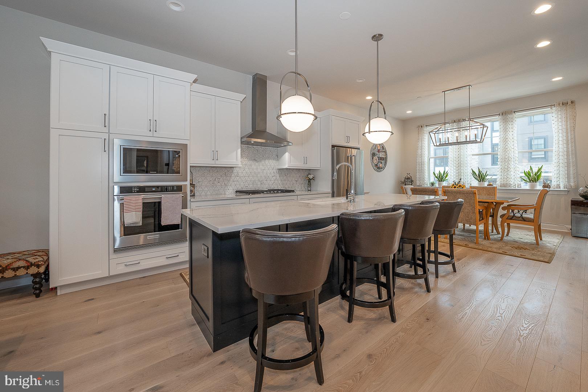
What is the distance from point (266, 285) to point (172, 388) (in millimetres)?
791

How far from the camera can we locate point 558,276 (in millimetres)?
2828

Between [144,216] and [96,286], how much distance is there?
88cm

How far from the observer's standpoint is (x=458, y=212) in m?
2.79

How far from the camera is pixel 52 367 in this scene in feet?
4.91

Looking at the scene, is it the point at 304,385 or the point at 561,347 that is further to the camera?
the point at 561,347

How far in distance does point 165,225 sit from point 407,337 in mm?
2721

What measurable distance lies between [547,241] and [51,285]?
7.11 metres

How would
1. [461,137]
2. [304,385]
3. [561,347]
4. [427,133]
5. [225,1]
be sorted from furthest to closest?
[427,133], [461,137], [225,1], [561,347], [304,385]

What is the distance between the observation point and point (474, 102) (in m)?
6.05

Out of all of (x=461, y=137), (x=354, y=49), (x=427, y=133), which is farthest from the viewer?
(x=427, y=133)

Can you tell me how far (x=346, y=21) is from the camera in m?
2.84

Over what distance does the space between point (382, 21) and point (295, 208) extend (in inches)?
96.4

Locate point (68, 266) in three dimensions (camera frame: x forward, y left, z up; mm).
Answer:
(2473, 2260, -708)

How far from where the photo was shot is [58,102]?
2.38 m

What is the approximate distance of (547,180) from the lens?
5465mm

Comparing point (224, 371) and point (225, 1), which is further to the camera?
point (225, 1)

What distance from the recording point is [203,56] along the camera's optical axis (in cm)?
366

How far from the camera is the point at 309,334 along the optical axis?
170cm

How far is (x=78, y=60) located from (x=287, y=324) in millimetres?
3229

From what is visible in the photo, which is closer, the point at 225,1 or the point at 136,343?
the point at 136,343

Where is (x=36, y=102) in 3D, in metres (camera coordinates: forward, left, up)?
(2.71, 2.83, 1.03)

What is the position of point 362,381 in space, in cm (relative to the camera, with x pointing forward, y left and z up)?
(139, -38, -104)
